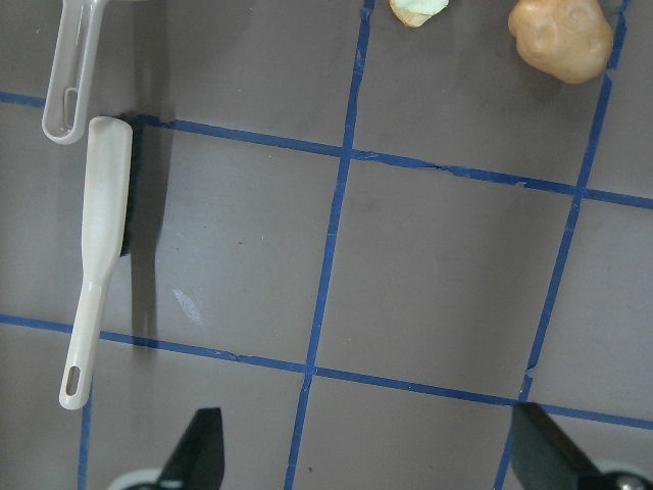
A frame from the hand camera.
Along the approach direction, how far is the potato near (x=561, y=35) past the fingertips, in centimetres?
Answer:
26.6
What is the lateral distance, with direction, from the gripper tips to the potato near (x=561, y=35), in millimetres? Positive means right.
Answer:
+185
